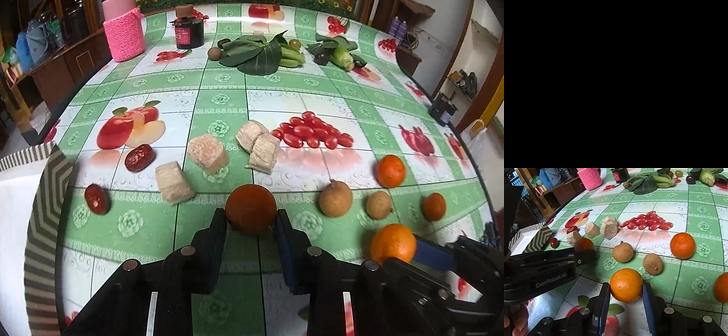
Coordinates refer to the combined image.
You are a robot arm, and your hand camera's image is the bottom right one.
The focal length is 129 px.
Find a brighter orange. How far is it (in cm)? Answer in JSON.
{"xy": [626, 284], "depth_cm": 11.1}
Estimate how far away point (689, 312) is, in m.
0.109
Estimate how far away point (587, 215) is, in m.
0.321
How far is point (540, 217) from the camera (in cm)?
327.1
